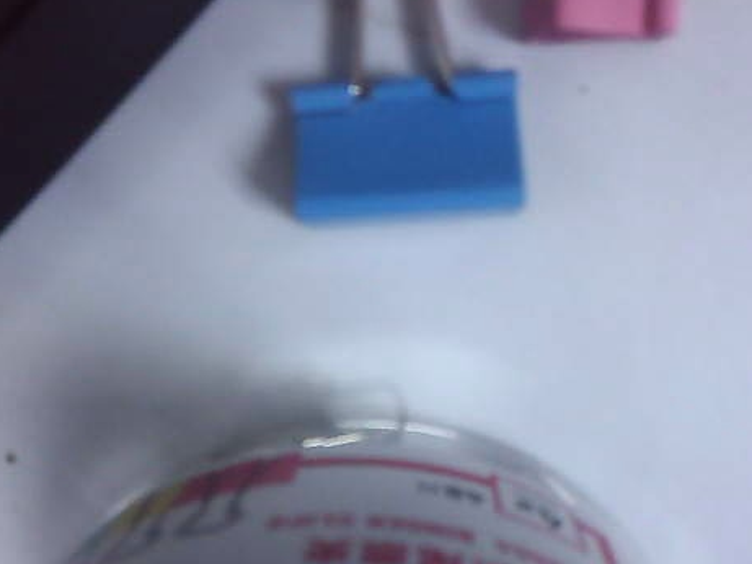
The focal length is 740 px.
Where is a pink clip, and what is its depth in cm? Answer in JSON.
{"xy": [573, 2], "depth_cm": 7.3}
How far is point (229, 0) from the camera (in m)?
0.081
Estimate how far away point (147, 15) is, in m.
0.071
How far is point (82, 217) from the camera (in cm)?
8.7
